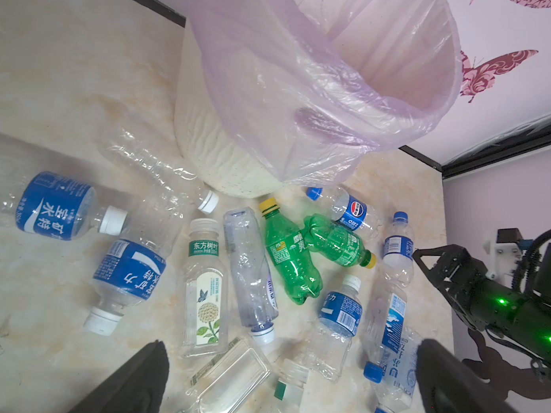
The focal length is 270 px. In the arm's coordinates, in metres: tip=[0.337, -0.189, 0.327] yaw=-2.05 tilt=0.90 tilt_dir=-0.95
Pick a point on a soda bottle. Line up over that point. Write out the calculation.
Soda bottle: at (283, 238)
Where the gripper would land: (169, 313)
Error right in the picture ≈ 0.144 m
Error up in the picture ≈ 0.098 m
Picture right, in the arm's axes = (cos(yaw), sin(yaw)) = (cos(-2.05), sin(-2.05)) = (-0.461, -0.887)
Picture up, in the arm's axes = (-sin(yaw), cos(yaw)) = (0.887, -0.461)
Move = error right × picture right + error up × picture up = 0.144 × (-0.461, -0.887) + 0.098 × (0.887, -0.461) = (0.021, -0.173) m
Goal = tip + move = (0.337, -0.189) + (0.021, -0.173) = (0.358, -0.362) m
Length of the move = √(0.021² + (-0.173)²) = 0.174 m
Lined up to begin with (within 0.02 m)? 0.174 ≥ 0.02, so no
